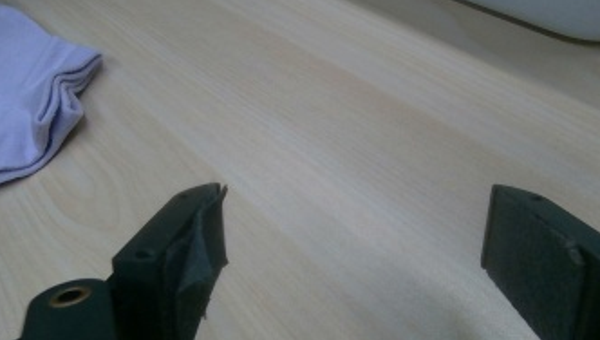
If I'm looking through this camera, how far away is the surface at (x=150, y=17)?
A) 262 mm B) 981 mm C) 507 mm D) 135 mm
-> A
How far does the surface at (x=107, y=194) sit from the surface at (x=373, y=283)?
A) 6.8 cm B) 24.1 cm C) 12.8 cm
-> C
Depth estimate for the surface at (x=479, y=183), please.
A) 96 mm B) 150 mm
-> B
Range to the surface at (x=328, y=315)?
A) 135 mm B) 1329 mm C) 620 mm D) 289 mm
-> A
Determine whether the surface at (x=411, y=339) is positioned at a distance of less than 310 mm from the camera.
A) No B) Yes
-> B
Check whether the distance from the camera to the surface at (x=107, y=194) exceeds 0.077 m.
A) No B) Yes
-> B
